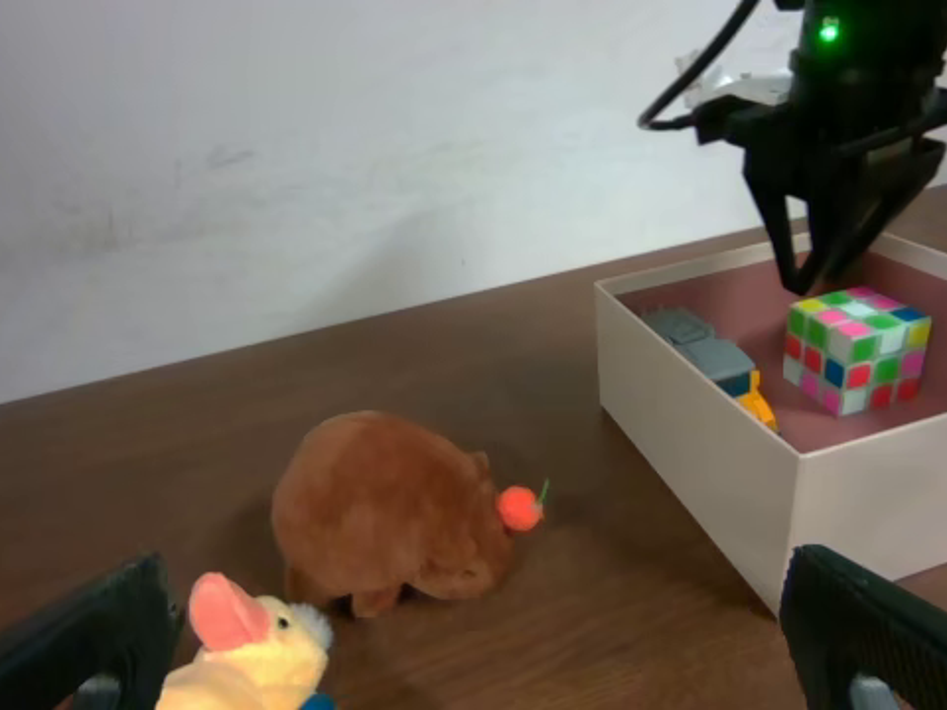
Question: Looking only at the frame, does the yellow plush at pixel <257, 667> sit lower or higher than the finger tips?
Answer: lower

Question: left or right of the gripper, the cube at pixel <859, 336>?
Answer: right

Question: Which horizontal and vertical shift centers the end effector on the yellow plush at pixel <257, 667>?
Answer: left by 8.6 cm; down by 14.0 cm

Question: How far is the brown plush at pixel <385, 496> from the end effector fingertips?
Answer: about 19.5 cm

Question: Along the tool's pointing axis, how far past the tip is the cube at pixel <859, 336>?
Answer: about 27.4 cm

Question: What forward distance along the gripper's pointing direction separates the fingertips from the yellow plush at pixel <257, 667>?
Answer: about 9.4 cm

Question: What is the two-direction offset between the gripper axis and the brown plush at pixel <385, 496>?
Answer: left by 4.4 cm; down by 10.8 cm

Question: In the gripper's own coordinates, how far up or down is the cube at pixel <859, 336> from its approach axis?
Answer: down by 8.3 cm

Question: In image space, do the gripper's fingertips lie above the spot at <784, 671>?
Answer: yes

